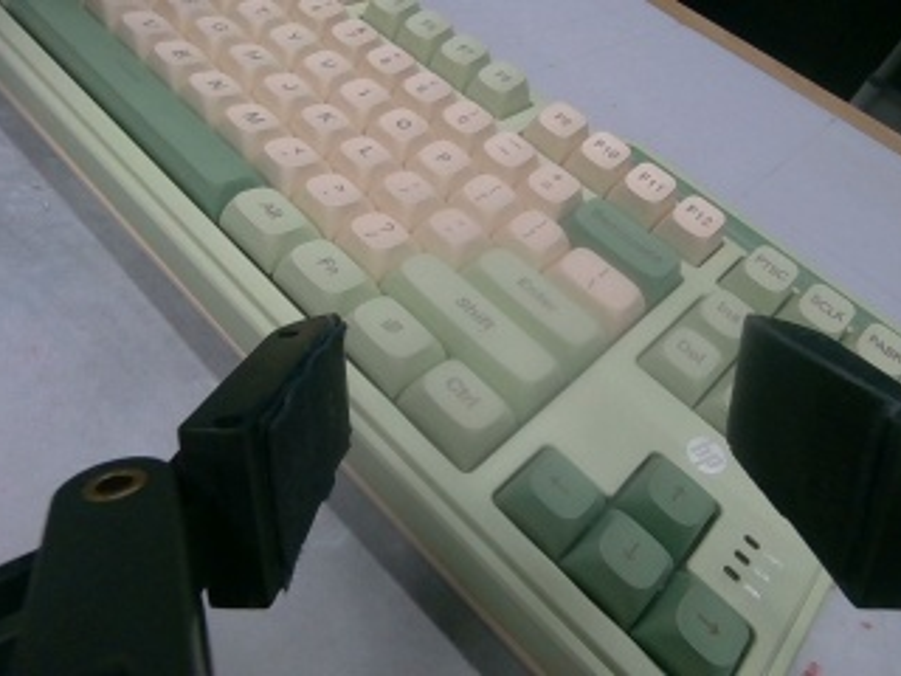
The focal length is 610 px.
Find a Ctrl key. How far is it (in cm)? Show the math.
Pixel: (449, 401)
Endpoints: (423, 377), (493, 447)
Size in the image = sqrt((493 - 423)^2 + (447 - 377)^2) = 99 px
True size ≈ 2.2 cm
Depth = focal length * true size / size in the image = 610 * 2.2 / 99 = 13.6 cm
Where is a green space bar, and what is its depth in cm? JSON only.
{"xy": [204, 164], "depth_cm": 16.3}
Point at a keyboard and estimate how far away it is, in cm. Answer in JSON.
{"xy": [333, 159], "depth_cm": 18.0}
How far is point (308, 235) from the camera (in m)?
0.157
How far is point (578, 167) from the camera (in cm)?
20.1
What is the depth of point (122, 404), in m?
0.144
